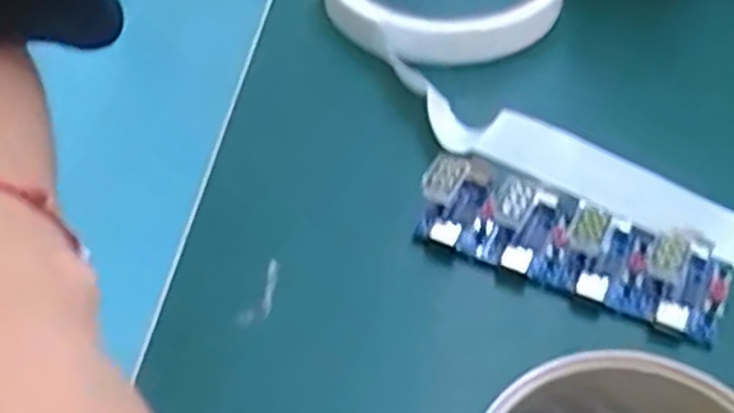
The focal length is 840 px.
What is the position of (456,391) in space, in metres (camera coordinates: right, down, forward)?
(0.026, 0.055, 0.249)

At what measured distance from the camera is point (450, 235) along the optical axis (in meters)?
0.250

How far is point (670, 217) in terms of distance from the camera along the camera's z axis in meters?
0.243

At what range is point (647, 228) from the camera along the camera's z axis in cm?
24.4

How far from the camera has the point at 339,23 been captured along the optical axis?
1.044 feet

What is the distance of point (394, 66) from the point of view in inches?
11.72

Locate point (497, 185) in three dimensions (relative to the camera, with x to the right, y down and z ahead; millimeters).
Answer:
(39, -6, 253)

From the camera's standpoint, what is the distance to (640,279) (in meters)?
0.233

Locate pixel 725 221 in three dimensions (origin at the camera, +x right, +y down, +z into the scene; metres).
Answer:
(0.101, 0.004, 0.241)

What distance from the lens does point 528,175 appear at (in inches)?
9.70

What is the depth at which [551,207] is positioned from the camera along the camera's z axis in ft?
0.824

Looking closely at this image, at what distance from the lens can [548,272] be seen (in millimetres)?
241
